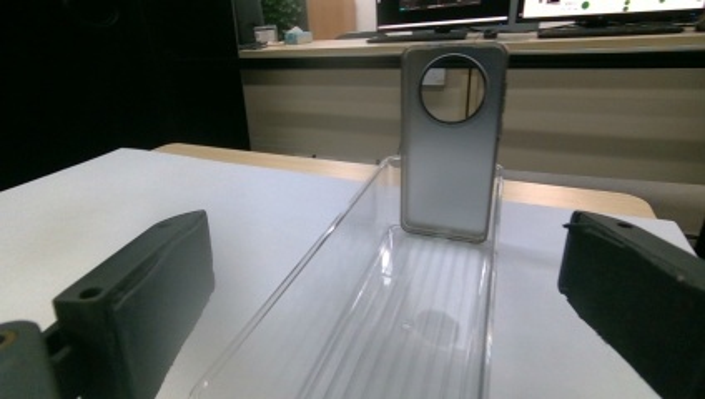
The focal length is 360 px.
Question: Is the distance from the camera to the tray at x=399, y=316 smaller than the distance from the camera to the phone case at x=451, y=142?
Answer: yes

